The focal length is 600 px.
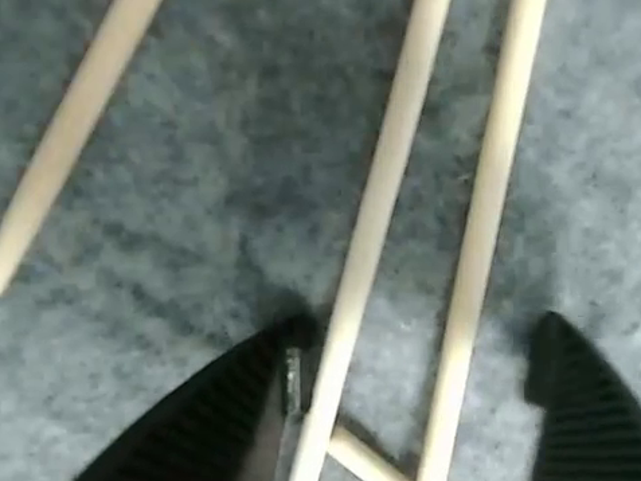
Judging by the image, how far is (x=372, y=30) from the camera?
0.324 ft

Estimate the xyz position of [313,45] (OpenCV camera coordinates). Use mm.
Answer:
(-1, -32, 99)

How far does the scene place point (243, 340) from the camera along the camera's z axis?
0.110 meters

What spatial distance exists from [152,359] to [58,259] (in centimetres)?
2.4

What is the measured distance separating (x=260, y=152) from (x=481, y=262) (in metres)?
0.045

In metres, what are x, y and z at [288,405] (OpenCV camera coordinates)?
(-0.006, 0.030, 0.112)

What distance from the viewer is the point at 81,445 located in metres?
0.115

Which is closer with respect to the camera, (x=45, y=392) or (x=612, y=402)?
(x=612, y=402)

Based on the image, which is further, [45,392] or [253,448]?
[45,392]

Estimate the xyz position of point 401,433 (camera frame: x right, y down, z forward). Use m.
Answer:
(0.016, 0.038, 0.121)

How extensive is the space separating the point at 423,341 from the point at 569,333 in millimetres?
27

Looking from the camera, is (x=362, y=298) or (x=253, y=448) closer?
(x=253, y=448)

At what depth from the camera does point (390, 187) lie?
0.105 metres

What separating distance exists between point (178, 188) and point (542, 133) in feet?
0.213

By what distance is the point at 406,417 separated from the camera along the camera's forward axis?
0.120 meters

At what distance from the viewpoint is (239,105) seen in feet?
0.329

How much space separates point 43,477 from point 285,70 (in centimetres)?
8.6

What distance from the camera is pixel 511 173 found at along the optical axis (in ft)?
0.355

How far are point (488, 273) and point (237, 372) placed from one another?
4.9 centimetres

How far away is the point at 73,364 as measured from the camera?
0.111m

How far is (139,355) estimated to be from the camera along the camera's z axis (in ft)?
0.366
